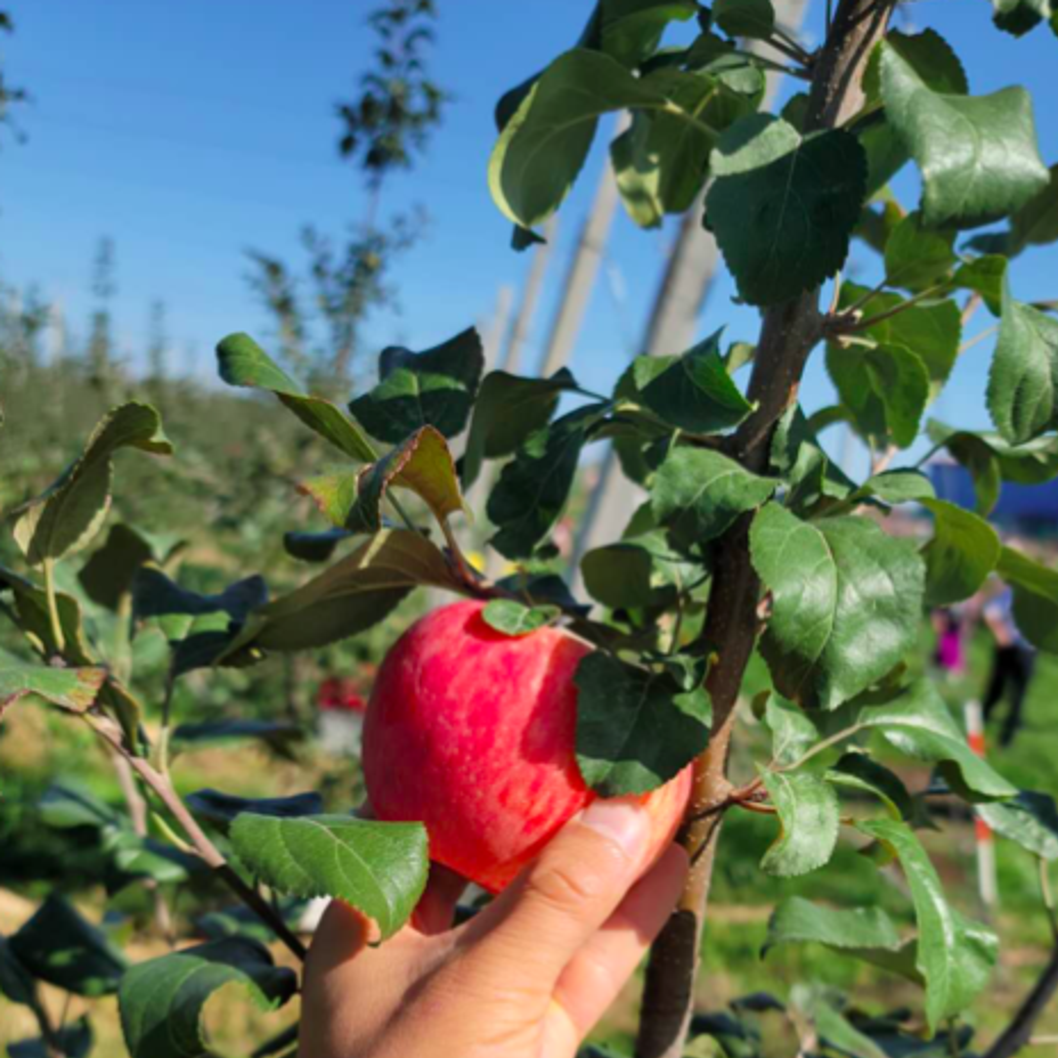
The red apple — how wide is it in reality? Side to side, the width of the red apple is about 8.3 centimetres.
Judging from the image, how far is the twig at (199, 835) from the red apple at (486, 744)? The distance separating the twig at (199, 835) and the red apple at (486, 744) is roughly 8.3 centimetres.
